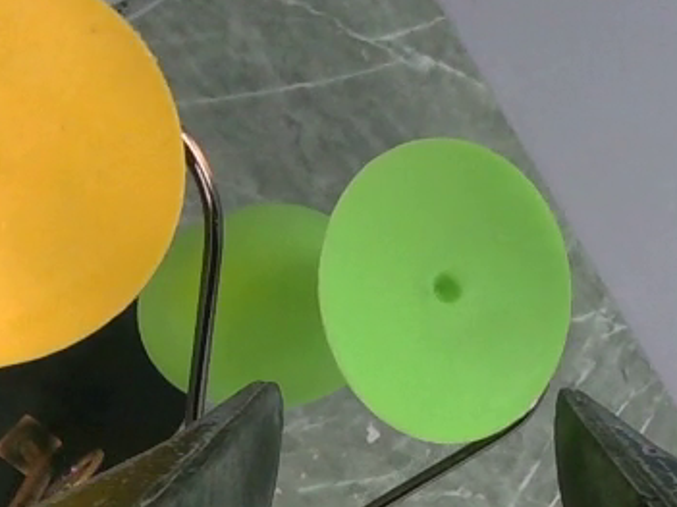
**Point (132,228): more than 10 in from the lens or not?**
no

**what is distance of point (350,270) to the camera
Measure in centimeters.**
17.0 cm

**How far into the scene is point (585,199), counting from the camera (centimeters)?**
64.0 cm

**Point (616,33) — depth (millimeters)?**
515 mm

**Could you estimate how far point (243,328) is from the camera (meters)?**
0.254 m

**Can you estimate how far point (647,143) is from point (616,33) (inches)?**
3.5 in

